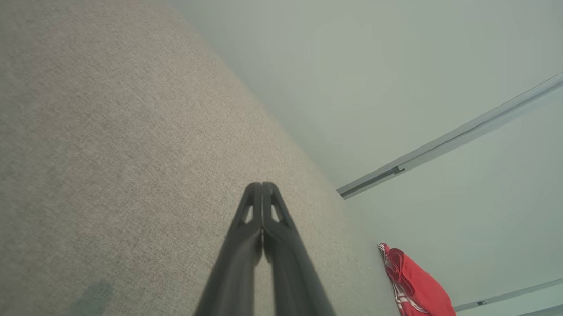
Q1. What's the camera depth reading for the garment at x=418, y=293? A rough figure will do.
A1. Maybe 52 cm.

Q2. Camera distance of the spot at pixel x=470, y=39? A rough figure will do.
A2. Roughly 70 cm from the viewpoint.

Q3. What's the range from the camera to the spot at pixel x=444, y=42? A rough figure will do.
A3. Roughly 71 cm from the viewpoint.

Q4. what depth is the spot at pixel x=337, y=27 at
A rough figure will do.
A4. Looks like 70 cm.

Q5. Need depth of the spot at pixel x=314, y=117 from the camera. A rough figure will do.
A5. Roughly 84 cm.

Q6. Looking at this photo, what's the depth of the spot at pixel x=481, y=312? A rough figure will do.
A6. 127 cm from the camera.

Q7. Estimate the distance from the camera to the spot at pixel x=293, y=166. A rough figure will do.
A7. 43 cm, roughly.

